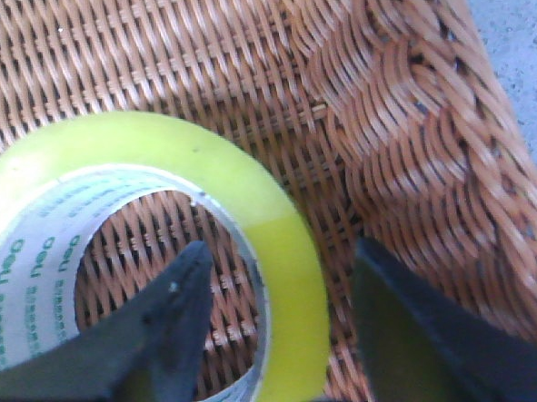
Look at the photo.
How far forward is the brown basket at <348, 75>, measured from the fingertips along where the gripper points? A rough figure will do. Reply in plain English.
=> Looking down the gripper's axis, the fingertips are behind the brown basket at <348, 75> by 5 centimetres.
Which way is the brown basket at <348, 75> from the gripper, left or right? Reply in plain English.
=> To line up with the brown basket at <348, 75>, the gripper must shift right.
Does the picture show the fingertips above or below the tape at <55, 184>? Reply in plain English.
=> In the picture, the fingertips are below the tape at <55, 184>.
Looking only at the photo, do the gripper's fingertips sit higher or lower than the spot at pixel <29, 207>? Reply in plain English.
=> In the photo, the gripper's fingertips appear lower than the spot at pixel <29, 207>.
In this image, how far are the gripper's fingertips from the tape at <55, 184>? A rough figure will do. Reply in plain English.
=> The tape at <55, 184> is located 7 centimetres from the end effector's fingertips.
